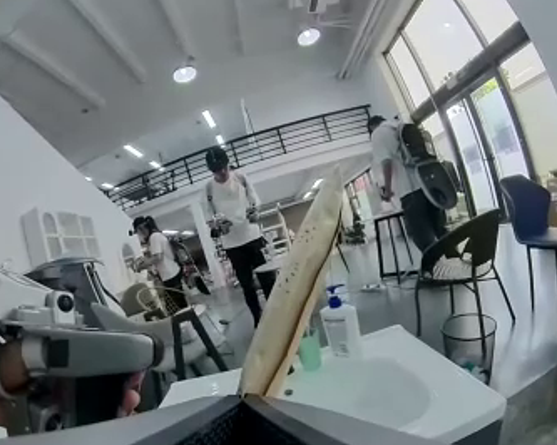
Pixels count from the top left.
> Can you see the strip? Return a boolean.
True
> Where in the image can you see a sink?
<380, 388>
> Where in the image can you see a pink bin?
Not in frame
